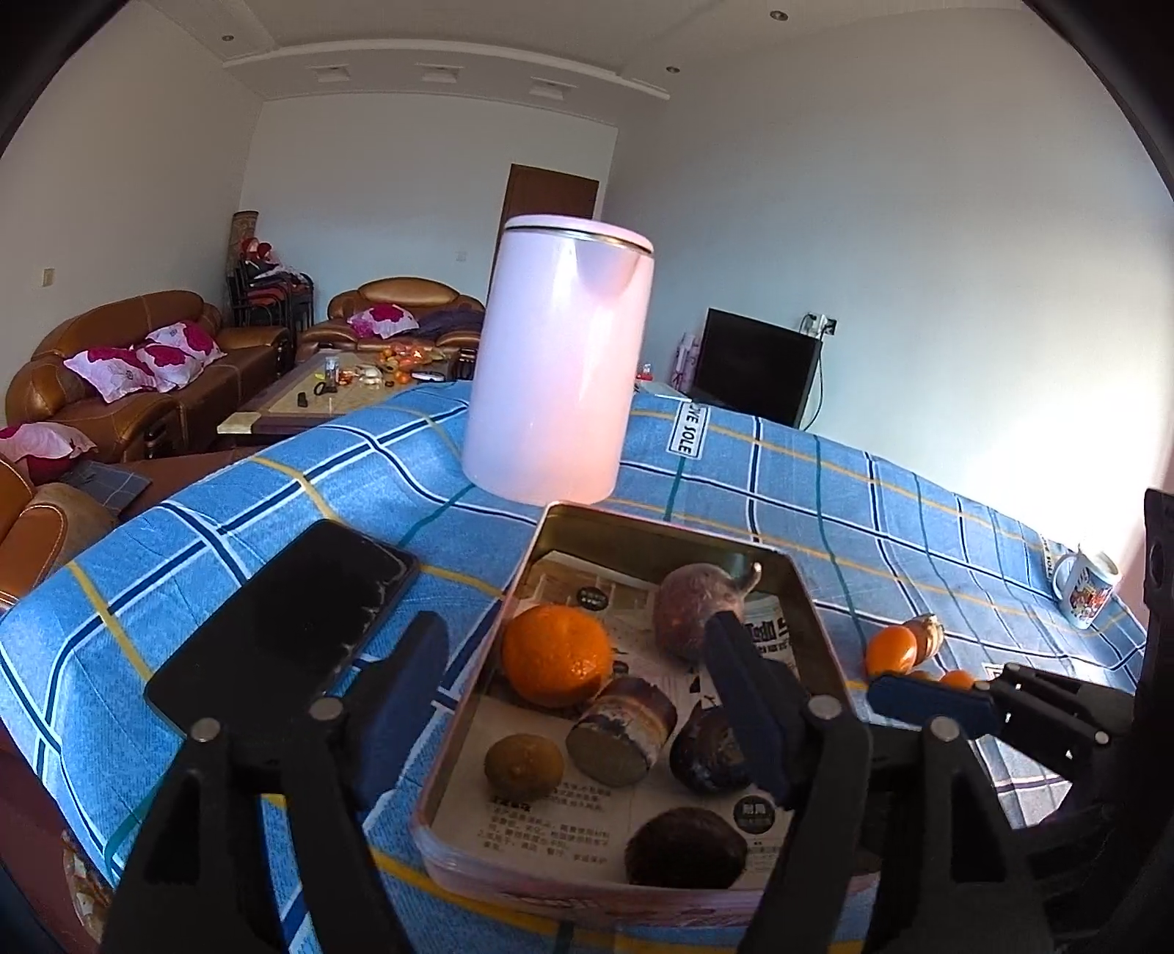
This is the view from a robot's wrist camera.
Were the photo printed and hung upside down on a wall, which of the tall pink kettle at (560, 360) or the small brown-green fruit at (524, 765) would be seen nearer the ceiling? The small brown-green fruit
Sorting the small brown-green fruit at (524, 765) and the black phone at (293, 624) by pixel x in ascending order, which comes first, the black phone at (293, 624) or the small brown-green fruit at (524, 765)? The black phone
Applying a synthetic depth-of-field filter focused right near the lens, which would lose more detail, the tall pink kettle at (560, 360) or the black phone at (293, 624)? The tall pink kettle
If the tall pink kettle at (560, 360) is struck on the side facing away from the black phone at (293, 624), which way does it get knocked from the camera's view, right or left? Left
